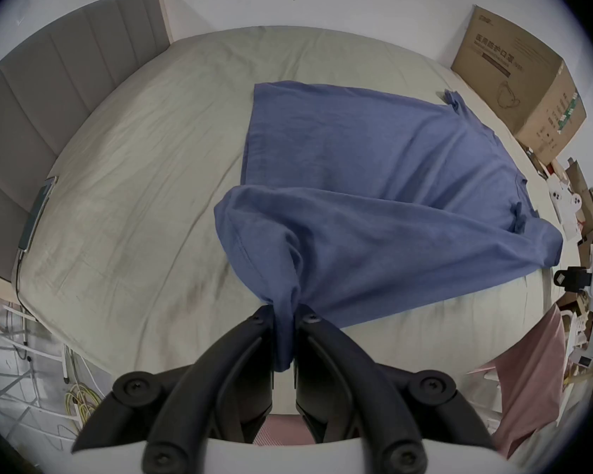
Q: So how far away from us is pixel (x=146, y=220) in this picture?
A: About 0.170 m.
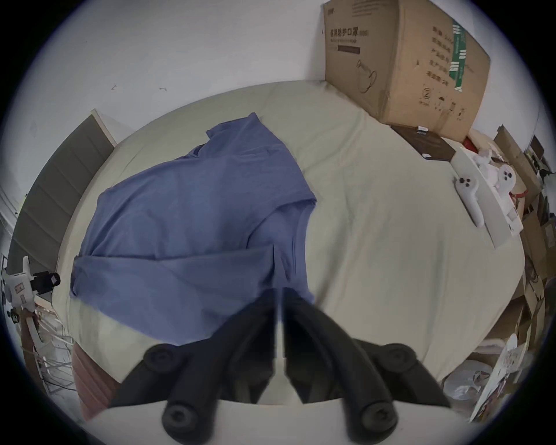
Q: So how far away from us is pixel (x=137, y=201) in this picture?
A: About 0.285 m.
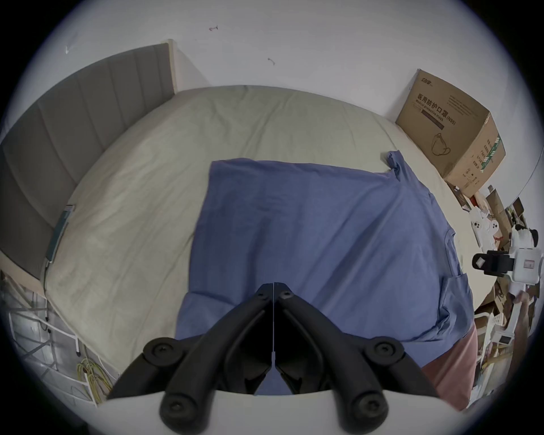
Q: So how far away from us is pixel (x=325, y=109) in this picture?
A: About 0.570 m.
